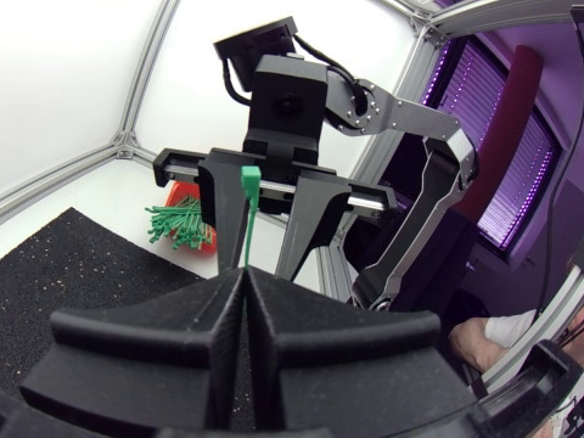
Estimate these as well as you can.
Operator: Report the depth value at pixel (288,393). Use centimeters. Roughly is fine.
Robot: 3 centimeters
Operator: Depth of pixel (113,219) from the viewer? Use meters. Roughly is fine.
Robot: 0.50 meters
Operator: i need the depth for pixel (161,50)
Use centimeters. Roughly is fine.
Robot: 63 centimeters
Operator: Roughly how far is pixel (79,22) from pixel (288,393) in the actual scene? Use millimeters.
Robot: 644 millimeters
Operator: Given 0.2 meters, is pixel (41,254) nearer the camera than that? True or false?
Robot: false
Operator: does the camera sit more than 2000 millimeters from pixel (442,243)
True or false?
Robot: false
